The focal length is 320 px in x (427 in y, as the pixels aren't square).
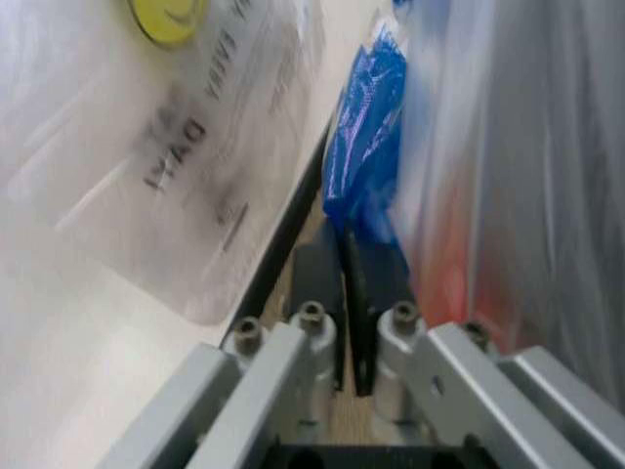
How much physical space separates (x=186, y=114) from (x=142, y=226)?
0.07m

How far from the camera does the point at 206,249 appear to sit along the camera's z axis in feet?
0.90

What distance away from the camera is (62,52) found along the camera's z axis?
179mm

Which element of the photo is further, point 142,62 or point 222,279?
point 222,279

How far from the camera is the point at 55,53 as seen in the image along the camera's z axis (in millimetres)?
177

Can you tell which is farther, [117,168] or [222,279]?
[222,279]

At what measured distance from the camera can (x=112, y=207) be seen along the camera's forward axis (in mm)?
216

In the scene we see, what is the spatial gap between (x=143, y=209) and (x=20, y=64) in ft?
0.29

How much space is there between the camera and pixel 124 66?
203 millimetres

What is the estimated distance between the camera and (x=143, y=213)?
0.757 feet

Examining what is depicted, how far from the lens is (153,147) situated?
0.739 ft

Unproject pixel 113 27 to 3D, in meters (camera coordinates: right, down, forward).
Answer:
(-0.122, -0.098, 0.194)

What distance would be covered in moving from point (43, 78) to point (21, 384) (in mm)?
204

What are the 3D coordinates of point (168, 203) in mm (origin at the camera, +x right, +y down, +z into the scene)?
(-108, -20, 242)

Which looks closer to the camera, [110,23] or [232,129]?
[110,23]

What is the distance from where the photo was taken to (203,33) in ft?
0.80

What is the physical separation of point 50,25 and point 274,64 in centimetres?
18.6

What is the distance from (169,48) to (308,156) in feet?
0.98

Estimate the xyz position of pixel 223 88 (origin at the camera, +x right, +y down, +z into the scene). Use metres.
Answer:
(-0.072, -0.093, 0.261)

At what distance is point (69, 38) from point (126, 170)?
0.06 metres

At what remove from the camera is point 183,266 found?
263 mm
